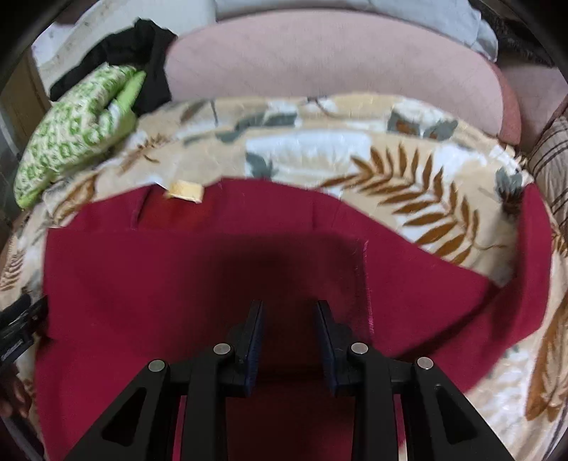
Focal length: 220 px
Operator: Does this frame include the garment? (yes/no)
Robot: Yes.
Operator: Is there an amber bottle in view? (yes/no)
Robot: No.
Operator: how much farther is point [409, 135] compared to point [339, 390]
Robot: 185 mm.
